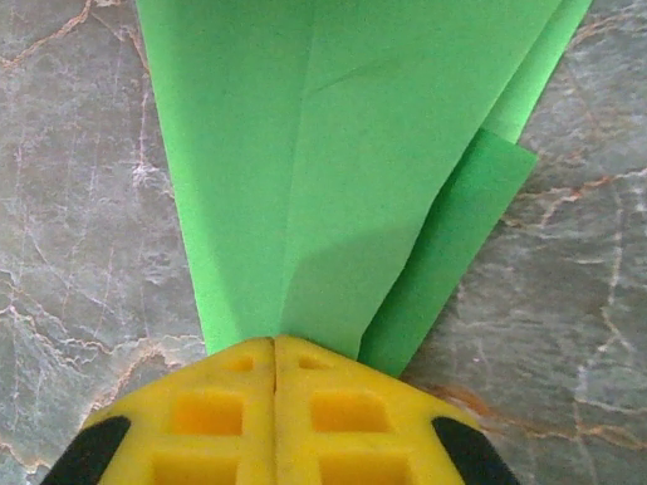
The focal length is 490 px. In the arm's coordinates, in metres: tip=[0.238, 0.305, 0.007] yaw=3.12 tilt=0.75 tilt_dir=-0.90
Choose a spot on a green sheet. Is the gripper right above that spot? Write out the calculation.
Green sheet: pixel (332, 67)
Going straight down, the gripper lands at: (285, 362)
Gap right in the picture: about 0.011 m
Gap up in the picture: about 0.057 m
Picture right, in the arm's axes = (cos(yaw), sin(yaw)) = (cos(3.12), sin(3.12)) = (-1.000, 0.022)
Picture up, in the arm's axes = (-sin(yaw), cos(yaw)) = (-0.022, -1.000)
Move = gap right * picture right + gap up * picture up = 0.011 * (-1.000, 0.022) + 0.057 * (-0.022, -1.000) = (-0.012, -0.057) m
New position = tip + move = (0.238, 0.305) + (-0.012, -0.057) = (0.226, 0.248) m
Distance to move = sqrt((-0.012)^2 + (-0.057)^2) = 0.058 m
Lined up (within 0.02 m)? 0.058 >= 0.02, so no
